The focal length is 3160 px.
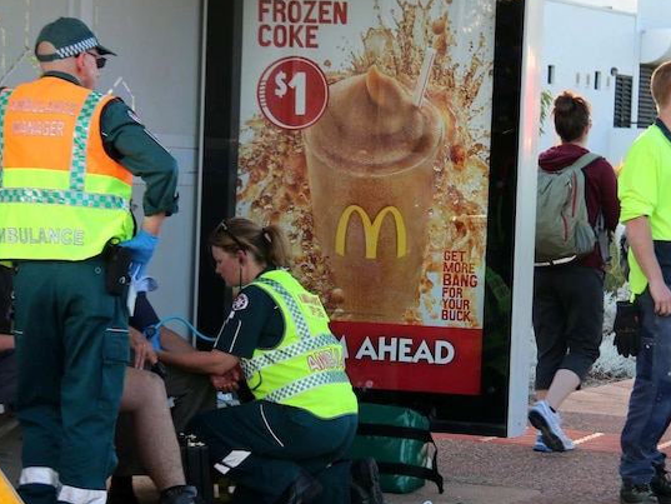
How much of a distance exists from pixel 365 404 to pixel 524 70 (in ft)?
5.96

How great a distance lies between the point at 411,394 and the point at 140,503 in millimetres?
2673

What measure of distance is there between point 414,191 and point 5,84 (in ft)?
9.88

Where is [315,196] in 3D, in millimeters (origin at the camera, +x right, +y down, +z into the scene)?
(-103, -283, 16272)

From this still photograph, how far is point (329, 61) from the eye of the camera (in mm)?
16122

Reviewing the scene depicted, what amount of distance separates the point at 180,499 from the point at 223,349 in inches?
49.4

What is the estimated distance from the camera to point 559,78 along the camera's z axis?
199ft

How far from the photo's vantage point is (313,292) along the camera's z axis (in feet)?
53.8

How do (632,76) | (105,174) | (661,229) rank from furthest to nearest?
1. (632,76)
2. (661,229)
3. (105,174)

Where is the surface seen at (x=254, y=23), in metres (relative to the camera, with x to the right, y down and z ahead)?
(-0.42, -1.17, 16.24)

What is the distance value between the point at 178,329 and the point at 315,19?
68.1 inches

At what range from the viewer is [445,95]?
1578 cm

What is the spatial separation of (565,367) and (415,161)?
2.13m

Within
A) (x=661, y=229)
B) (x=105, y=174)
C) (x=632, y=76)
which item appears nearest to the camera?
(x=105, y=174)

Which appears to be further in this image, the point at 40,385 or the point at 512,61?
the point at 512,61

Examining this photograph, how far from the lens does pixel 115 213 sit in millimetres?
11183

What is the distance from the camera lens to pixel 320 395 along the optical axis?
13176mm

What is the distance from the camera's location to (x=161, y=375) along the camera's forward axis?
43.7 ft

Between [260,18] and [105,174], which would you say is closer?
[105,174]

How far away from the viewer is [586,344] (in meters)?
17.6

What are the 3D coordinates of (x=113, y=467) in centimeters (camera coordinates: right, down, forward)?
(-82, 79, 1162)

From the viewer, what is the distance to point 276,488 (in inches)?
516

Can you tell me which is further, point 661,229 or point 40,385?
point 661,229
